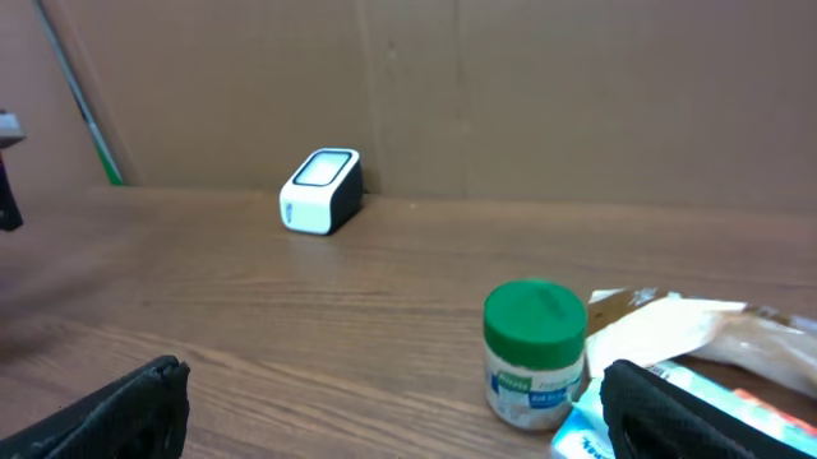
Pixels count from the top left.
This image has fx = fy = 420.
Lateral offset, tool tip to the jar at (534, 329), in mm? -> 78 right
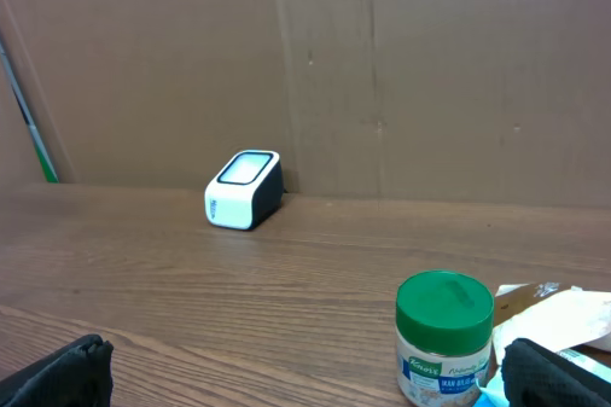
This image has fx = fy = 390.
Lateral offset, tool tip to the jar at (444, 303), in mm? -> 86 right
